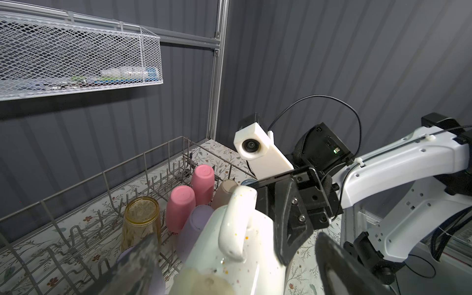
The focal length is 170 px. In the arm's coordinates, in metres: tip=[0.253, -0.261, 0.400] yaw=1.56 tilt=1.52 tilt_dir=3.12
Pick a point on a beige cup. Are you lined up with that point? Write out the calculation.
Beige cup: at (228, 185)
Where the gripper would land if lowered vertically: (227, 277)
Error right in the picture ~ 0.015 m
Error up in the picture ~ 0.299 m
Picture right, in the arm's axes = (cos(yaw), sin(yaw)) = (cos(1.56), sin(1.56)) = (0.011, 1.000)
Picture up, in the arm's axes = (-sin(yaw), cos(yaw)) = (-1.000, 0.011)
Move = error right * picture right + error up * picture up = 0.015 * (0.011, 1.000) + 0.299 * (-1.000, 0.011) = (-0.299, 0.018) m
Goal = tip + move = (0.253, -0.261) + (-0.299, 0.018) = (-0.046, -0.243) m
Distance to move = sqrt((-0.299)**2 + 0.018**2) = 0.300 m
Lined up (within 0.02 m)? 0.300 >= 0.02, so no
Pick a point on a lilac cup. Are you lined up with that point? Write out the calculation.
Lilac cup: at (202, 212)
Where the gripper would land if lowered vertically: (227, 277)
Error right in the picture ~ -0.042 m
Error up in the picture ~ 0.192 m
Picture right, in the arm's axes = (cos(yaw), sin(yaw)) = (cos(1.56), sin(1.56)) = (0.011, 1.000)
Picture up, in the arm's axes = (-sin(yaw), cos(yaw)) = (-1.000, 0.011)
Move = error right * picture right + error up * picture up = -0.042 * (0.011, 1.000) + 0.192 * (-1.000, 0.011) = (-0.192, -0.040) m
Goal = tip + move = (0.253, -0.261) + (-0.192, -0.040) = (0.061, -0.301) m
Distance to move = sqrt((-0.192)**2 + (-0.040)**2) = 0.196 m
Lined up (within 0.02 m)? 0.196 >= 0.02, so no
